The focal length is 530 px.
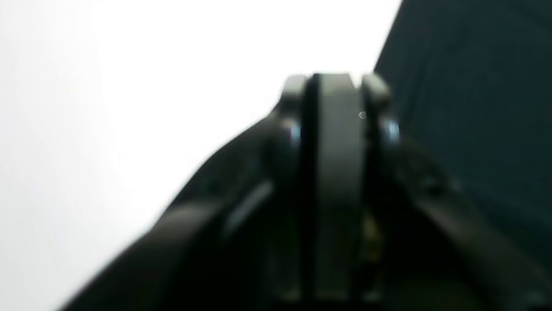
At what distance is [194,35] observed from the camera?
216 millimetres

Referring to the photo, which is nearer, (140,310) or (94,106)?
(140,310)

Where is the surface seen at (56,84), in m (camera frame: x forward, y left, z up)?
(0.198, 0.079, 0.026)

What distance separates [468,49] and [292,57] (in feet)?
0.314

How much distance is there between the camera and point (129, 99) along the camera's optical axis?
202 mm

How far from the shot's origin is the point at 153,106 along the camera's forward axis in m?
0.203

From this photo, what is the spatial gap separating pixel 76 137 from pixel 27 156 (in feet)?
0.055

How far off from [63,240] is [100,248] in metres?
0.012

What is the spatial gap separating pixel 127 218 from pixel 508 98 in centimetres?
18.3

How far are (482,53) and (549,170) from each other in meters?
0.065

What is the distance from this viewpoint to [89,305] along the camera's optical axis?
0.206ft

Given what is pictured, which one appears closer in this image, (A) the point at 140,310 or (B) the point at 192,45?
(A) the point at 140,310

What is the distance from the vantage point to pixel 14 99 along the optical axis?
194 mm

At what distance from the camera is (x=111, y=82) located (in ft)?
0.664

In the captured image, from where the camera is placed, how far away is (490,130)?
242 mm

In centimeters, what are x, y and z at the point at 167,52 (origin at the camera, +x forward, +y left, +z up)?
(21.1, 4.2, 4.1)

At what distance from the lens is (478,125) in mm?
241

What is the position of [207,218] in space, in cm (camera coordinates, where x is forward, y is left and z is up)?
(7.9, 1.0, -0.9)

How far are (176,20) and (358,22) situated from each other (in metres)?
0.080

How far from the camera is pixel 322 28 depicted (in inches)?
9.02
